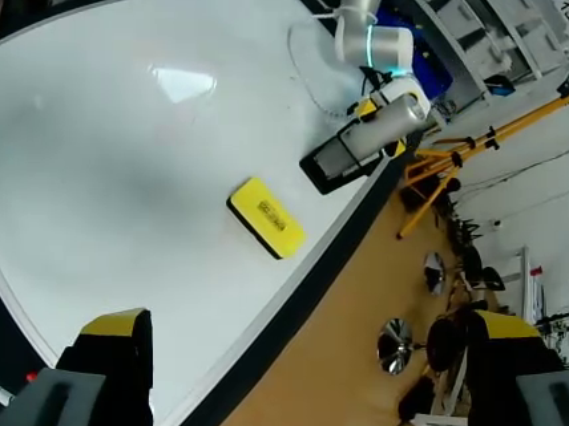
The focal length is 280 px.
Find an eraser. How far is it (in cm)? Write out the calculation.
Location: (266, 218)
Edges: (238, 186), (297, 251)
Apparent size = √((297 − 238)² + (251 − 186)²) = 88 px
True size ≈ 11.5 cm
Depth = focal length × true size ÷ apparent size = 280 × 11.5 ÷ 88 = 36.6 cm
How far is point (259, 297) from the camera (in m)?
0.337
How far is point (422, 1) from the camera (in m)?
1.429
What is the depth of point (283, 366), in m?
1.087
